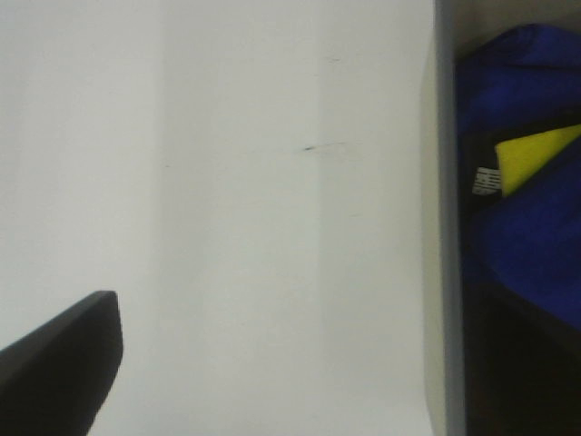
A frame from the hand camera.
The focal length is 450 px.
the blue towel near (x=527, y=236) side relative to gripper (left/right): right
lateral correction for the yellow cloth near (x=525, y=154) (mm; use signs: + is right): 175
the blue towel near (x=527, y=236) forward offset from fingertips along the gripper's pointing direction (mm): 185
